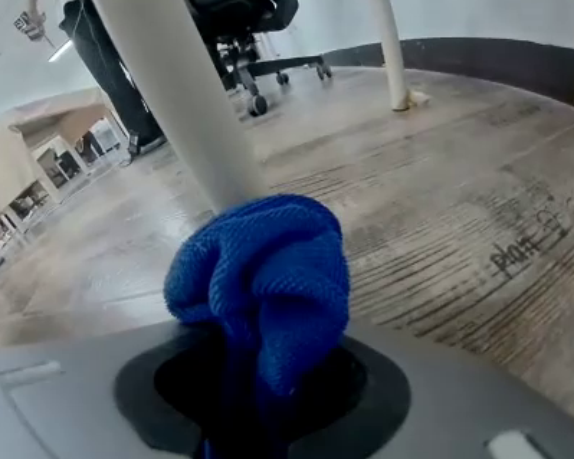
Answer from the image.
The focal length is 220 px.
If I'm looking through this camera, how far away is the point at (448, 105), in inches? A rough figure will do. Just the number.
11
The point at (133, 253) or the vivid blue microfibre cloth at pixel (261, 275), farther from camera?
point at (133, 253)
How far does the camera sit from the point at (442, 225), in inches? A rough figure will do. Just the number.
6
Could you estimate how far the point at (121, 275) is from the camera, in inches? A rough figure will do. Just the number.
9
